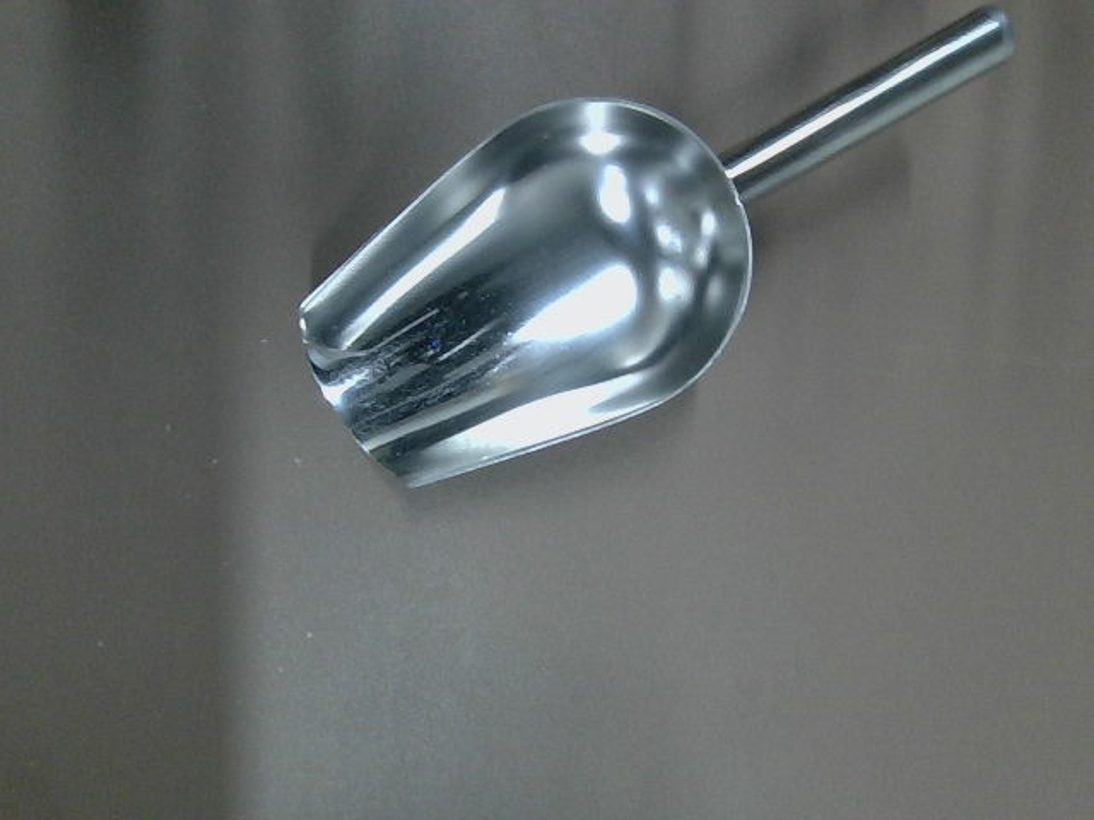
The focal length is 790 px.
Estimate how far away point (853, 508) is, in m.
0.303
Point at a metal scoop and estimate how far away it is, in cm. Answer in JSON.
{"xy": [559, 286], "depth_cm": 25.5}
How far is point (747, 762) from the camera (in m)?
0.312
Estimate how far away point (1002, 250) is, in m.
0.298
